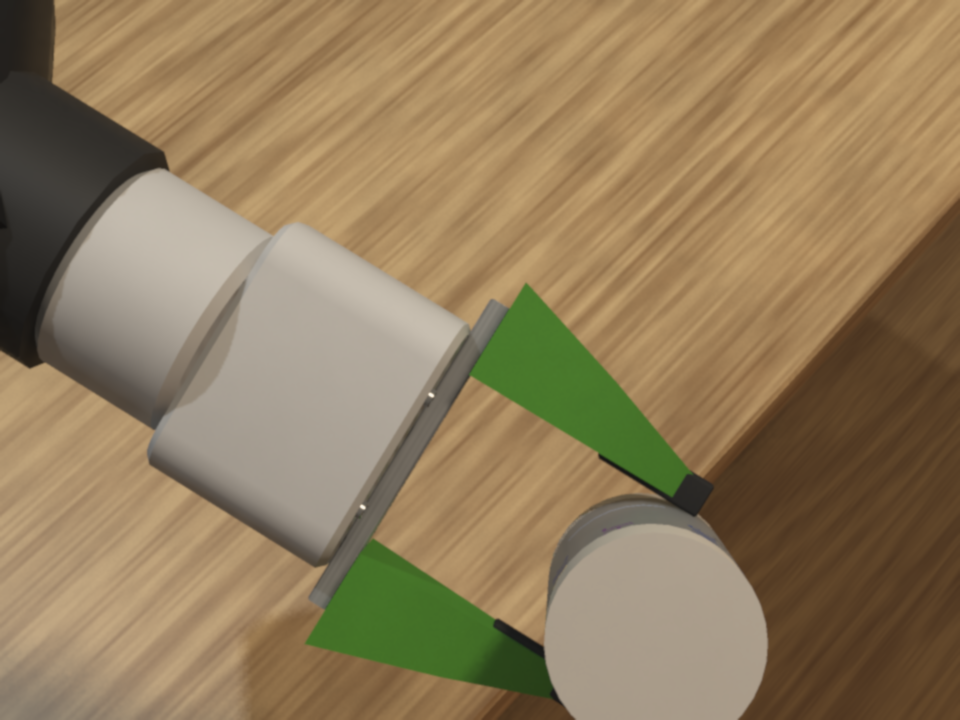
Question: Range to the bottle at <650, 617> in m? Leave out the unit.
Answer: 0.360

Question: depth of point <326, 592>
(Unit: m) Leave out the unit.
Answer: 0.418

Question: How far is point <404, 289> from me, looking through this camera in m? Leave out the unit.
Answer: 0.408

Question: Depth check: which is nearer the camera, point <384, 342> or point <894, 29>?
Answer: point <384, 342>

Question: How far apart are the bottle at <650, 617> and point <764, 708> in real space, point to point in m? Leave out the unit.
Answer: 0.986

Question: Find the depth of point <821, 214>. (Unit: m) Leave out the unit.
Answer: 0.778

